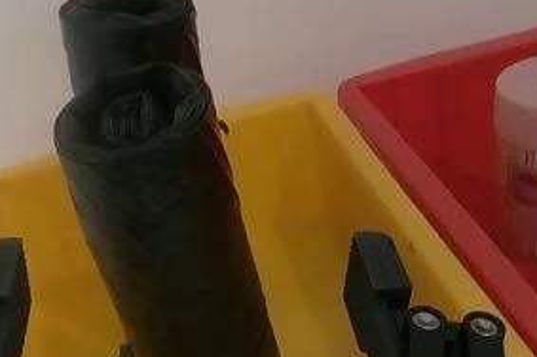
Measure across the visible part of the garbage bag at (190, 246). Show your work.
Real size ≈ 4.1 cm
Endpoints: (100, 271), (245, 232)
Apparent size = √((245 − 100)² + (271 − 232)²) = 150 px
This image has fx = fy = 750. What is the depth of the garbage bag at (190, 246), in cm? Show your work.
Distance = focal length × real size / apparent size = 750 × 4.1 / 150 = 20.5 cm
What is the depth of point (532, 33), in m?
0.421
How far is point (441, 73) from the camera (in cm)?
41.5
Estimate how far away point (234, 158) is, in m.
0.423
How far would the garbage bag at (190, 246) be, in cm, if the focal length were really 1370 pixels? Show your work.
Distance = focal length × real size / apparent size = 1370 × 4.1 / 150 = 37.4 cm
